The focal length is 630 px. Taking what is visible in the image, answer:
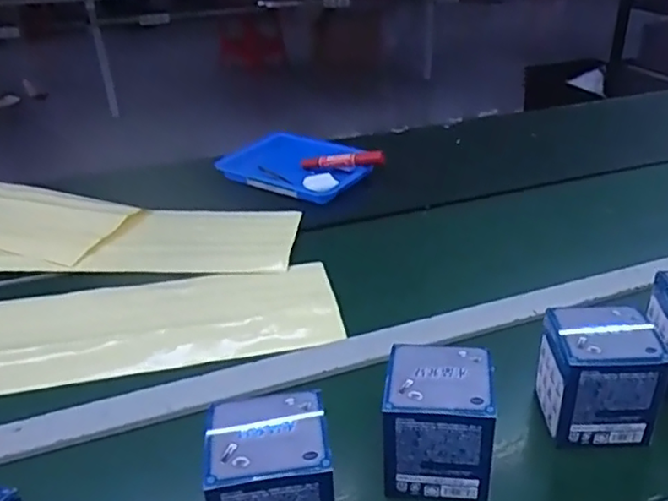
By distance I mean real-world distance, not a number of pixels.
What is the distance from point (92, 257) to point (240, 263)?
0.620 ft

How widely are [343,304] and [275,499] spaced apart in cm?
34.3

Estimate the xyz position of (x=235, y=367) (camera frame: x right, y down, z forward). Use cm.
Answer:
(-9.6, 11.5, 61.9)

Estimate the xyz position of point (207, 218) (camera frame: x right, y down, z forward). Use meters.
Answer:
(-0.176, -0.044, 0.904)

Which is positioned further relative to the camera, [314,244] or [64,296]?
[314,244]

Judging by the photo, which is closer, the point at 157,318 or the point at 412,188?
the point at 157,318

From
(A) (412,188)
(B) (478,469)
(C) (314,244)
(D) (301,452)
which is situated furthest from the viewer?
(A) (412,188)

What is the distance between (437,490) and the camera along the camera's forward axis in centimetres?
46.9

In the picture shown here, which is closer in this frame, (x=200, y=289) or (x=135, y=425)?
(x=135, y=425)

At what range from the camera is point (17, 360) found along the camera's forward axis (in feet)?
2.16

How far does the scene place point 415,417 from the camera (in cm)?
43.9

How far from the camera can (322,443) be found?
0.41m

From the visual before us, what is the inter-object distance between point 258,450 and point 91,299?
0.42 m

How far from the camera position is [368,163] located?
1.02 meters

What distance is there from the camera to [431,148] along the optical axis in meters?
1.11

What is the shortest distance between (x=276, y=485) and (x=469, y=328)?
0.34 m

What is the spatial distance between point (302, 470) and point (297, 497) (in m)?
0.02

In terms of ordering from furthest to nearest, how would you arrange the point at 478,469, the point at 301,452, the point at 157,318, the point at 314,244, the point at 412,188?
1. the point at 412,188
2. the point at 314,244
3. the point at 157,318
4. the point at 478,469
5. the point at 301,452

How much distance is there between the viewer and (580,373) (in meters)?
0.47

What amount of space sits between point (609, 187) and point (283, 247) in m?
0.56

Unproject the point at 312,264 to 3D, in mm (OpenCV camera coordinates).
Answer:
(-25, 19, 809)

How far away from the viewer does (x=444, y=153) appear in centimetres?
109.5

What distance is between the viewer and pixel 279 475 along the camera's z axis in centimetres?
39.7
